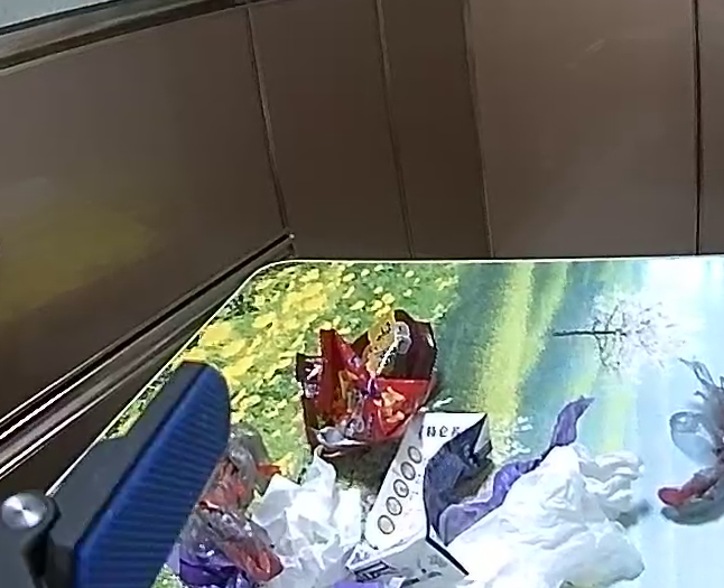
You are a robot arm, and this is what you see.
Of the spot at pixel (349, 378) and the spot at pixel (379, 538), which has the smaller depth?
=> spot at pixel (379, 538)
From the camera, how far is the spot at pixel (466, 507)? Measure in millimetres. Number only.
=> 370
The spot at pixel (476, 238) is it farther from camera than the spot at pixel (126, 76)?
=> Yes.
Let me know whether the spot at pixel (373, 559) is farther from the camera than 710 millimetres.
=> No.
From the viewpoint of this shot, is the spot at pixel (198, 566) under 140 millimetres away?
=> No.
